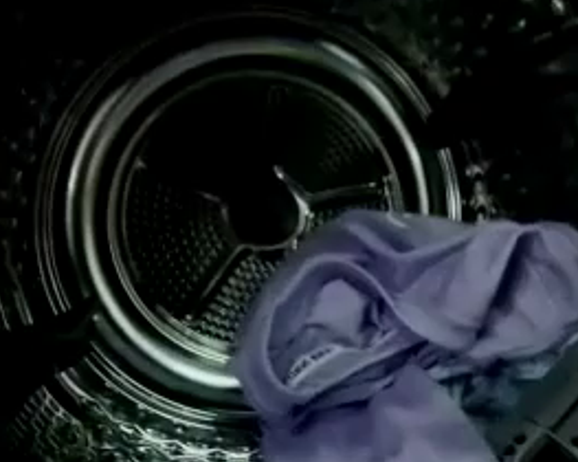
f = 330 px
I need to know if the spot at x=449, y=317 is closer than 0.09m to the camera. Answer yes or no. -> No.
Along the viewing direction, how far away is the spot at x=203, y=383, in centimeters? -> 45.3cm.
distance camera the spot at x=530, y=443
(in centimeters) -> 8.3cm.
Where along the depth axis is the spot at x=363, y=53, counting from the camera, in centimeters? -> 51.8cm.
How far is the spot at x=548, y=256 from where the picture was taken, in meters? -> 0.140m.
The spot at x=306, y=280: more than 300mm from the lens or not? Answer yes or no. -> No.
